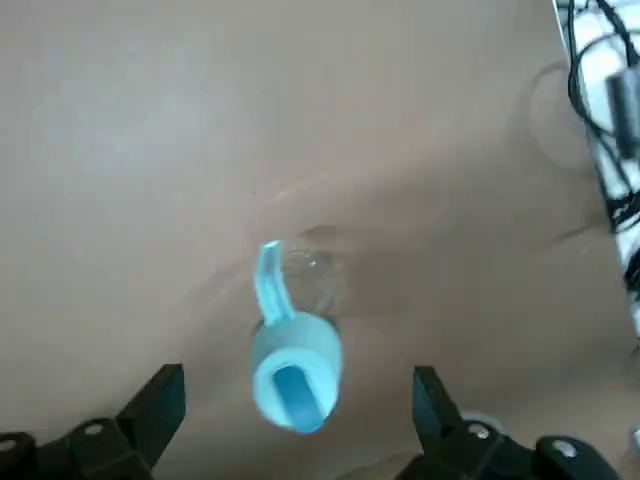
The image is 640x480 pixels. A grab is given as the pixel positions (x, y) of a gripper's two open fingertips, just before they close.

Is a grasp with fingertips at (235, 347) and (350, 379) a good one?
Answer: Yes

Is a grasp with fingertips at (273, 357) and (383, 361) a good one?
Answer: No

